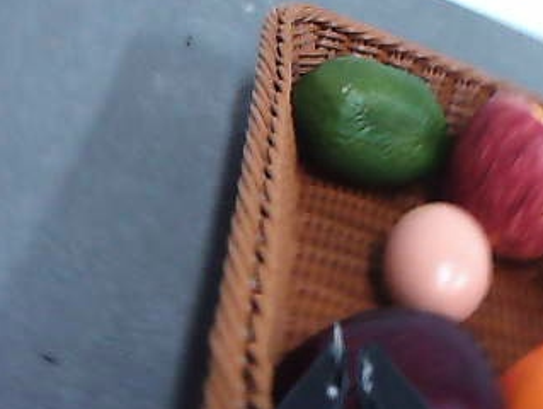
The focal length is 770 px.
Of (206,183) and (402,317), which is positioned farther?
(206,183)

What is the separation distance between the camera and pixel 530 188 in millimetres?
333

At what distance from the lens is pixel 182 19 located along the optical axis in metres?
0.474

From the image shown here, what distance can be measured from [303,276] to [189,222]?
55 millimetres

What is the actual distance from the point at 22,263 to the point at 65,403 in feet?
0.195

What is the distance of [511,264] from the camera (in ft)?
1.218

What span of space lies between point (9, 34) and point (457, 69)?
0.226m

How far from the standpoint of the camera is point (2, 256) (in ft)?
0.921

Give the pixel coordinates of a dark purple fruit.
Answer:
(422, 374)

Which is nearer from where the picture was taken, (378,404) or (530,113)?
(378,404)

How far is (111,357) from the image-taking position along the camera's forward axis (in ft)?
0.863

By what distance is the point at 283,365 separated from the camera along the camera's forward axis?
0.736 ft

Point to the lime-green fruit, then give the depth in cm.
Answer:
(370, 118), 34.3 cm

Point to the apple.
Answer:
[526,174]

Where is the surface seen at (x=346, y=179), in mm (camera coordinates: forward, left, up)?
(365, -35, 12)

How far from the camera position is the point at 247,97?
16.83 inches

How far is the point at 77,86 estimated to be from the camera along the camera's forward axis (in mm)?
378

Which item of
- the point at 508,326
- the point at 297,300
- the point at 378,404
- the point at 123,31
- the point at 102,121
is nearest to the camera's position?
the point at 378,404

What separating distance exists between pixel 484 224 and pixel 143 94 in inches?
7.03

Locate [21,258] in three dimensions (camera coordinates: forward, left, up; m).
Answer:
(0.283, 0.087, -0.019)
